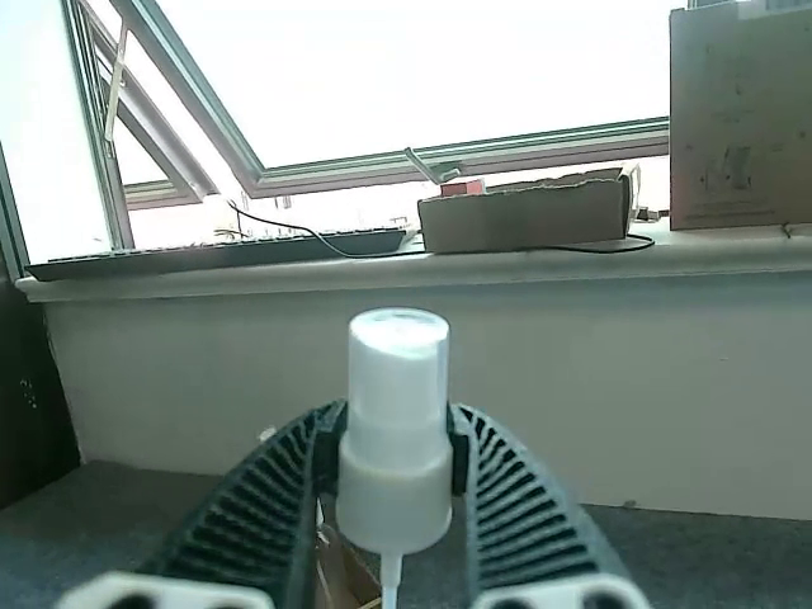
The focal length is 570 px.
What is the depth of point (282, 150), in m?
0.964
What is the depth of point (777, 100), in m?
0.452
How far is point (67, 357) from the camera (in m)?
0.762
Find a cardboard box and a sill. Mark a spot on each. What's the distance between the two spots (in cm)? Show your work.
Cardboard box: pixel (579, 208), depth ≈ 46.1 cm
Sill: pixel (763, 248), depth ≈ 43.2 cm
Gap across the image ≈ 13.5 cm
Depth gap = 46.1 - 43.2 = 2.9 cm
Distance = √(gap across the image² + depth gap²) = √(13.5² + 2.9²) = 13.8 cm
